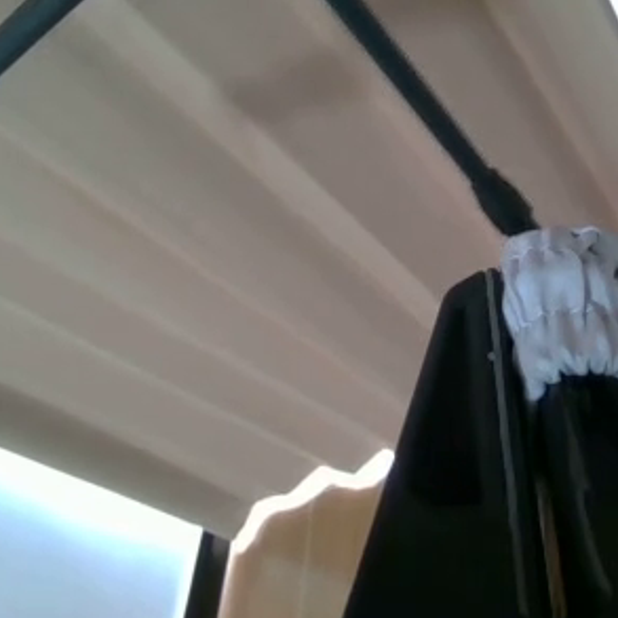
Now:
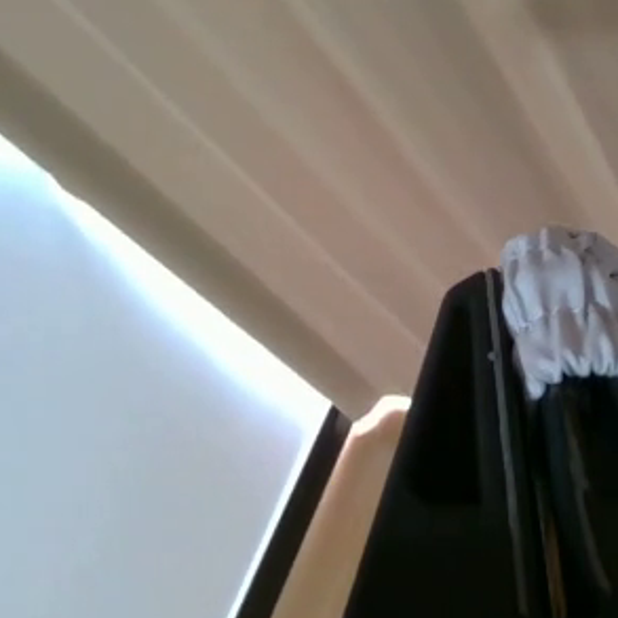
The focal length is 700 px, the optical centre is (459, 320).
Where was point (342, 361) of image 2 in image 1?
[204, 482]
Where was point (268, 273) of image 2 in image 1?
[90, 413]
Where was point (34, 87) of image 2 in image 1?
out of view
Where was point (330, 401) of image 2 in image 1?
[200, 527]
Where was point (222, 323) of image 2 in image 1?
[57, 479]
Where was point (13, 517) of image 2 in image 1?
out of view
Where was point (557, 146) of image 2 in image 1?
[315, 219]
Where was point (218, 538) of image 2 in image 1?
out of view
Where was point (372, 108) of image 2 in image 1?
[133, 226]
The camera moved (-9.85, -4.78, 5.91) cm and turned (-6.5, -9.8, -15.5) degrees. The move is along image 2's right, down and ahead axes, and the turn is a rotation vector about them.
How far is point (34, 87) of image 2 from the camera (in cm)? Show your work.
Same point in image 1: out of view, so can't triangulate
Estimated depth ≈ 109.6 cm
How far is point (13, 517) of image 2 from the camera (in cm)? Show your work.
Same point in image 1: out of view, so can't triangulate
Estimated depth ≈ 124.3 cm
